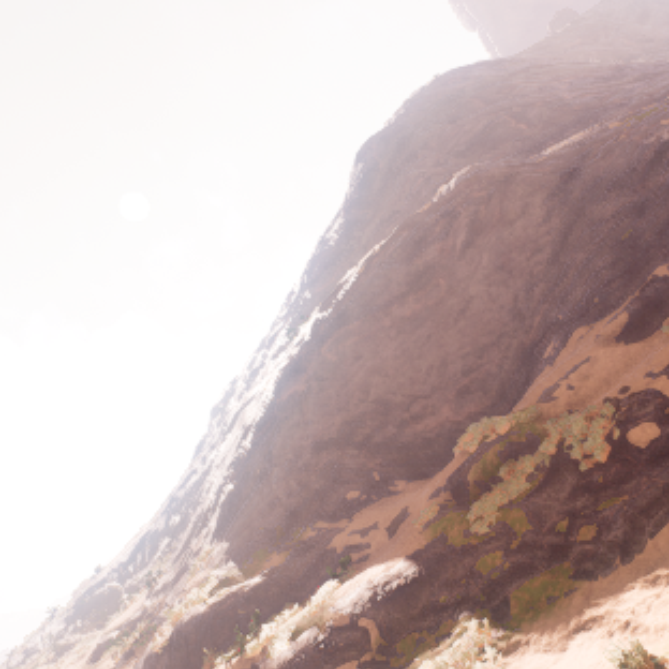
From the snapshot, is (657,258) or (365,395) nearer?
(657,258)

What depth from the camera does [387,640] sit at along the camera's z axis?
1082 centimetres

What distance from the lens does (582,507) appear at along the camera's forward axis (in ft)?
32.7

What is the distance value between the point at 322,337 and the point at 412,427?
5.76m

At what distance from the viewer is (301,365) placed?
22967mm

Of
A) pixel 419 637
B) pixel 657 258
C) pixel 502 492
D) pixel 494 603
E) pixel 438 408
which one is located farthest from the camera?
pixel 438 408

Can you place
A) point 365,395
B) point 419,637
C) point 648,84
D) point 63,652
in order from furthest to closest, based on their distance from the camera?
point 63,652 > point 648,84 > point 365,395 > point 419,637

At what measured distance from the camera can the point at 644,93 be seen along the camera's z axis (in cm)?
2731

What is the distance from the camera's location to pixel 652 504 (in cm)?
885

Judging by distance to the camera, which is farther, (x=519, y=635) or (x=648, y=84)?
(x=648, y=84)

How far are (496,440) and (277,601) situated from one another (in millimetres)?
6558

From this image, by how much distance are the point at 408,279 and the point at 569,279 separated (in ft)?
18.7

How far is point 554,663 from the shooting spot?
7.74 metres

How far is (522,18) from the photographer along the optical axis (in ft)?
265

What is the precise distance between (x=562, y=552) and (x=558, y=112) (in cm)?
2582

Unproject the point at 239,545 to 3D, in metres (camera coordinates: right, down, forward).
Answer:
(-2.63, 5.90, 18.93)

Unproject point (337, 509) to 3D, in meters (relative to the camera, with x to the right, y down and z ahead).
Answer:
(0.10, 4.42, 17.11)

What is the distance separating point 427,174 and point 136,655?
953 inches

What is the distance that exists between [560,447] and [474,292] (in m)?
9.24

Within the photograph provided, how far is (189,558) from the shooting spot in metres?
22.6

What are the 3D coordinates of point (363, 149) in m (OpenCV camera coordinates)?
(1.79, -11.11, 41.74)

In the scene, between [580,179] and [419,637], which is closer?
[419,637]

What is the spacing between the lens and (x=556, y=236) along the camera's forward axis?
18529mm
